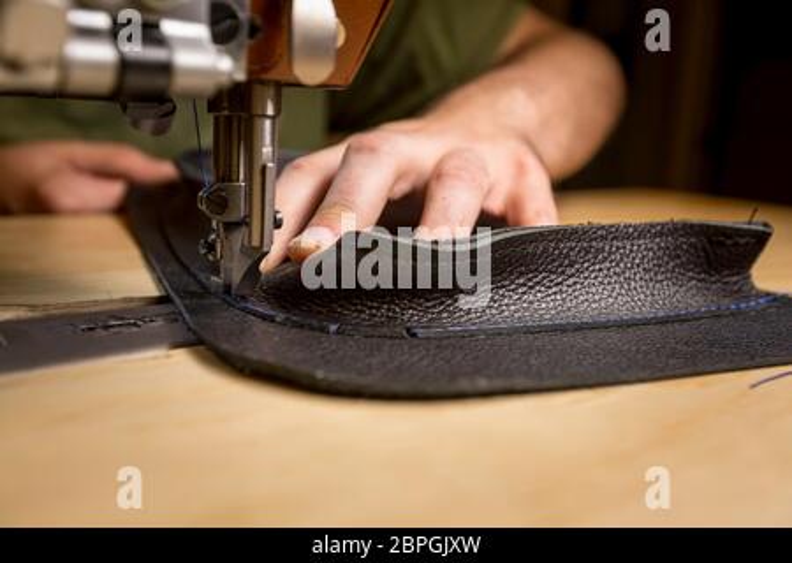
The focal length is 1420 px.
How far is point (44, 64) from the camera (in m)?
0.386
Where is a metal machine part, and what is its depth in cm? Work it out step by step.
Pixel: (242, 183)
Opposite edges: (234, 292), (250, 83)
Span in pixels = √((250 − 234)² + (292 − 83)²) = 210 px
True span ≈ 7.0 cm
Distance from the camera = focal length × true span ÷ span in pixels = 1420 × 7.0 ÷ 210 = 47.3 cm
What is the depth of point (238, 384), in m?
0.432
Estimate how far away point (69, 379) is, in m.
0.432
